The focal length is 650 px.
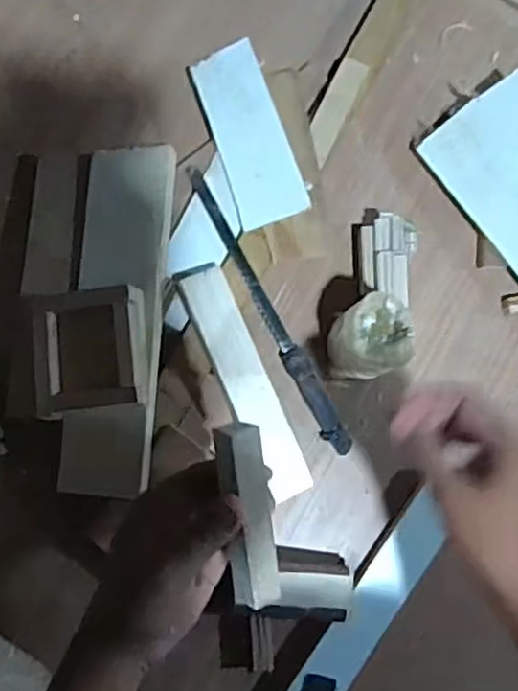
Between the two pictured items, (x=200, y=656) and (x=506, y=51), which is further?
(x=506, y=51)

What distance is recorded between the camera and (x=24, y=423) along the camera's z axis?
1.957 ft

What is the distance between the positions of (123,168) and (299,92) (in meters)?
0.183

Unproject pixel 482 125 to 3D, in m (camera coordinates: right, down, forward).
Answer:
(0.211, -0.208, 0.637)

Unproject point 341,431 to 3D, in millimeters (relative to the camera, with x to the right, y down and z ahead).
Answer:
(79, 85, 625)

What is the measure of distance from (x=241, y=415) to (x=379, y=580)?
201mm

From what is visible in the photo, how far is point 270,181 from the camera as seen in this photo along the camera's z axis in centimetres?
62.1

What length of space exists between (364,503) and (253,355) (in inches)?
7.04

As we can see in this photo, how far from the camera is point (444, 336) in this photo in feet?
2.104

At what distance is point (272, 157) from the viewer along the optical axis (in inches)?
24.44

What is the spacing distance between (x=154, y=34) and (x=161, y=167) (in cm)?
16.4

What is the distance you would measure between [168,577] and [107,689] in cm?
8.2

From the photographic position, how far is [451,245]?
65.6 centimetres

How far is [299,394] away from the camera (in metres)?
0.626

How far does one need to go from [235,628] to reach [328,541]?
0.118 meters

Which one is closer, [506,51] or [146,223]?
[146,223]

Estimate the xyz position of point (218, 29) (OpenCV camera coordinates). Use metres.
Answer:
(-0.042, -0.318, 0.678)

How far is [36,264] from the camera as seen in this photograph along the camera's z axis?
618 mm

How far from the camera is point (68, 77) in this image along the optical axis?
2.160 feet

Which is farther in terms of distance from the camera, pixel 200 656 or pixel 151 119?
pixel 151 119

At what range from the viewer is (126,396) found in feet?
1.774
